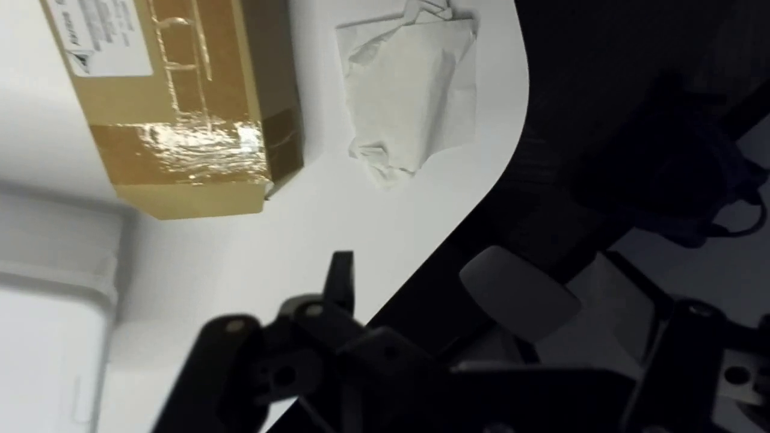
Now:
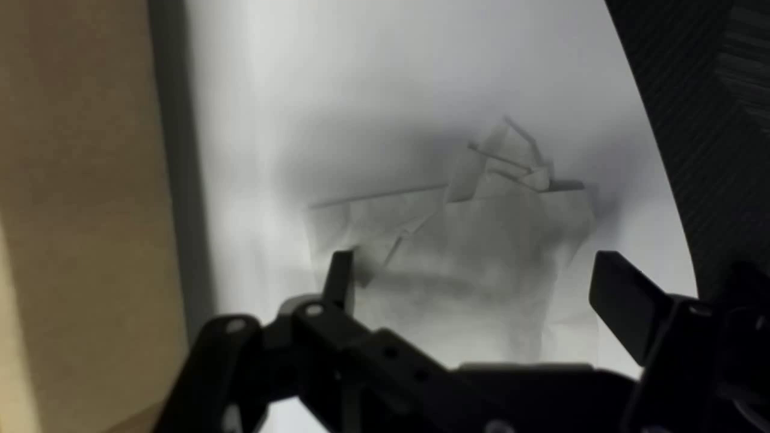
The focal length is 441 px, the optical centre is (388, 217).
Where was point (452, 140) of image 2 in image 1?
out of view
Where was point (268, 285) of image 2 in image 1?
[318, 66]
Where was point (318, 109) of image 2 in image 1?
out of view
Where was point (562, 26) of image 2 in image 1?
out of view
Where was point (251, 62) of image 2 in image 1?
out of view
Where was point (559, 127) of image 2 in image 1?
out of view
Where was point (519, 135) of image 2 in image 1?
out of view
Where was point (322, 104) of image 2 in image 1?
out of view
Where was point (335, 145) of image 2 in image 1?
out of view
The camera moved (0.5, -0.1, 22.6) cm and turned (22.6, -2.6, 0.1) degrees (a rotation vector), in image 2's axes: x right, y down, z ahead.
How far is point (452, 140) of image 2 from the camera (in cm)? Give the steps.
In image 1: out of view, so can't triangulate
Depth ~ 17.6 cm
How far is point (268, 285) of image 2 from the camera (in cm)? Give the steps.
In image 1: (318, 66)
Lens distortion: small
Corrected for the turn = (318, 66) rotated by (-22.6, 2.6, -0.1) degrees = (342, 246)
Parallax in x = 342 - 268 = 74 px
Pixels from centre = 342 - 388 = -46 px
Depth = (focal length * move right - pixels from centre * move ahead) / parallax = (441 * 0.5 - (-46) * 22.6) / 74 = (220.5 - (-1039.6)) / 74 = 1260.1 / 74 = 17.0 cm
